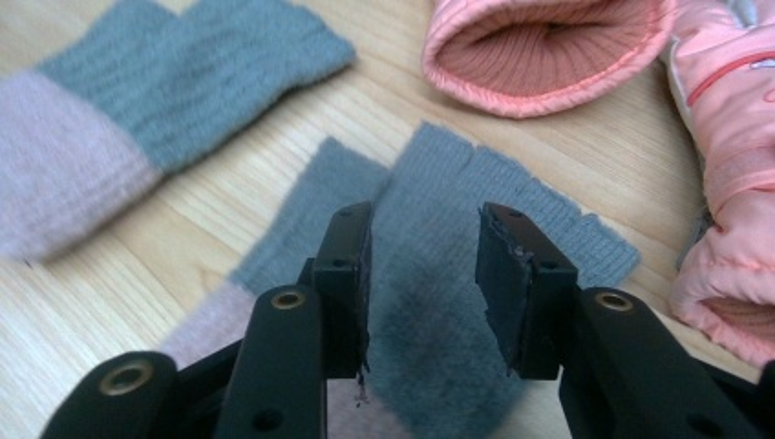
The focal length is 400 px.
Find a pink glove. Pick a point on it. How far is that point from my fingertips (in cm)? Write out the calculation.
Where the fingertips would meet: at (418, 242), depth ≈ 11.2 cm
Pink glove: at (525, 57), depth ≈ 16.7 cm
Ahead = object depth − fingertip depth = 16.7 − 11.2 = 5.5 cm
Right of the fingertips ≈ 5.0 cm
Down from the fingertips ≈ -7.5 cm
Total distance = √(ahead² + right² + down²) = √(5.5² + 5.0² + (-7.5)²) = 10.6 cm
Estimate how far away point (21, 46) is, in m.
0.191
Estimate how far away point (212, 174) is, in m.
0.160
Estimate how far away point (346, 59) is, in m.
0.183
